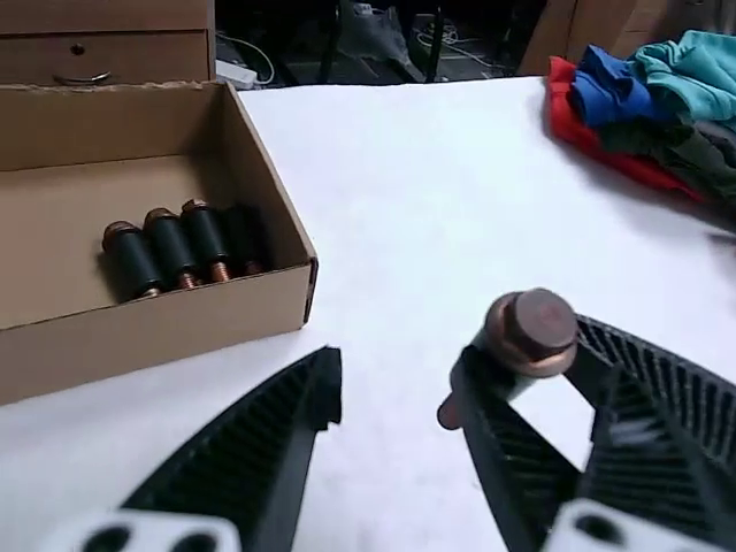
Operator: Quick one: the spot at pixel column 407, row 454 nearer the lens than the spot at pixel column 511, row 254? Reply YES or NO.
Robot: YES
Operator: I'd like the distance from the camera to the spot at pixel column 696, row 366. Reply in plain English.
Robot: 12.5 centimeters, roughly.
Operator: depth from camera for the spot at pixel column 236, row 490
Reply in plain English.
Robot: Depth: 8.4 centimeters.
